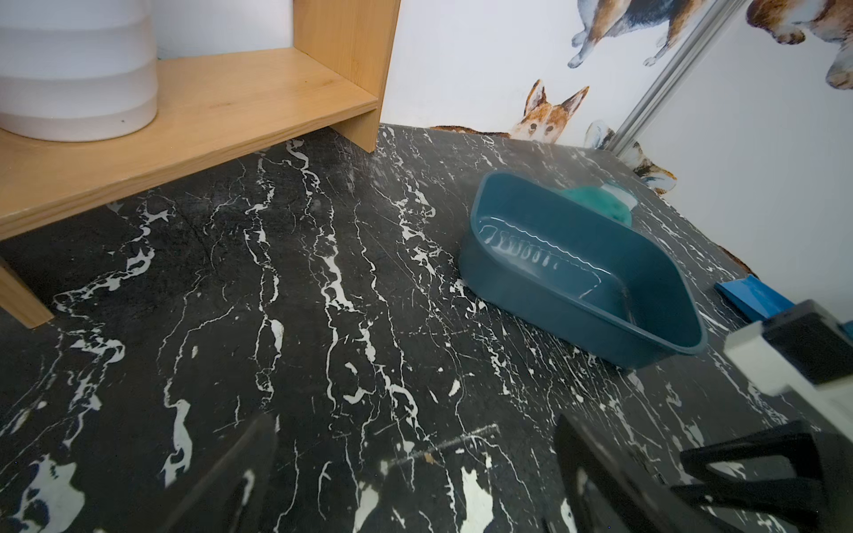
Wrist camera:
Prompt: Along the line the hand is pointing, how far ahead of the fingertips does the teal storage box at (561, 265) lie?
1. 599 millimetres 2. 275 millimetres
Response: 2. 275 millimetres

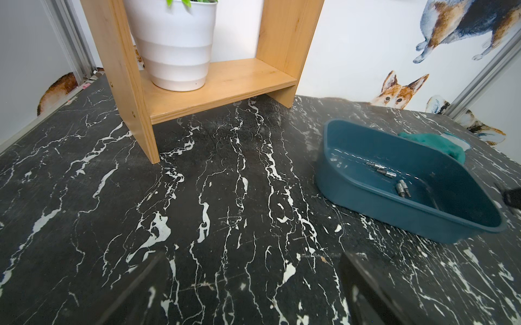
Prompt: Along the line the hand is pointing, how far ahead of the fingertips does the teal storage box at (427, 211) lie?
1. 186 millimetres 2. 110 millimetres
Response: 2. 110 millimetres

